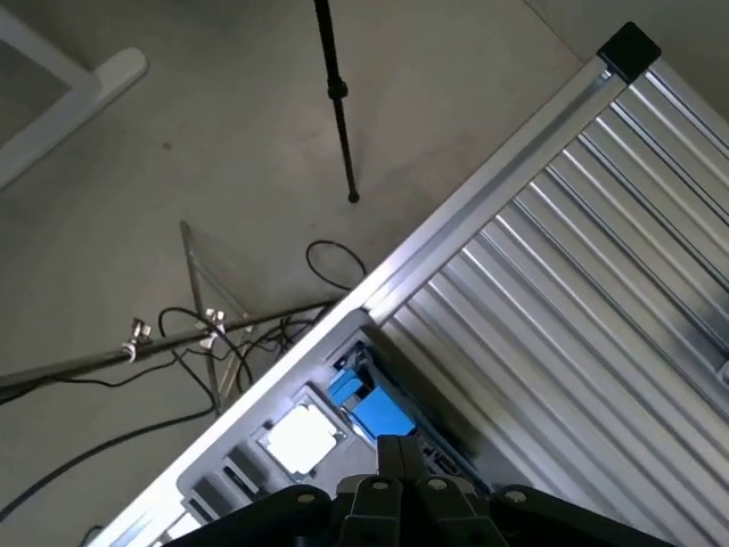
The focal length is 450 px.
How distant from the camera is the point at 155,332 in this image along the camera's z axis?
1.204 metres

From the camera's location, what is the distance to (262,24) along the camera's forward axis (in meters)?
1.241

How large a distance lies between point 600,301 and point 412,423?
0.240 meters

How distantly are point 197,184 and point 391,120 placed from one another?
1.824 feet

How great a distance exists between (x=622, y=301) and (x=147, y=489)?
42.1 cm

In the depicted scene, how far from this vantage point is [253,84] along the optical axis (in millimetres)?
1233

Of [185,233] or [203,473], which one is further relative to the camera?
[185,233]

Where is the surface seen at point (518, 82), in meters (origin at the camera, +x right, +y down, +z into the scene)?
(0.425, -0.537, 1.218)

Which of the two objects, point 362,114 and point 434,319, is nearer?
point 434,319

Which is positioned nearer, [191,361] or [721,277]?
[721,277]

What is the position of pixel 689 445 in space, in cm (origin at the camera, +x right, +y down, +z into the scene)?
(26.8, 13.7, 36.4)

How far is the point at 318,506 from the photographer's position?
9.9 centimetres

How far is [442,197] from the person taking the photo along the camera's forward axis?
1.207 metres

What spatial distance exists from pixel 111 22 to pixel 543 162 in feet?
4.506

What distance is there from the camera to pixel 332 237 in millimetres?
1204

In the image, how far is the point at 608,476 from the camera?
0.364 m

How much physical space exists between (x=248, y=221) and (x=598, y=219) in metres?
0.985

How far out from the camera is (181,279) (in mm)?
1207

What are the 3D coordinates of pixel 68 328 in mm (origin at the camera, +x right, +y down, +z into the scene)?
(-805, 137, 1212)

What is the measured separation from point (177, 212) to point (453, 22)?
3.032 ft

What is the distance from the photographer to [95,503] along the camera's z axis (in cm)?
119.5
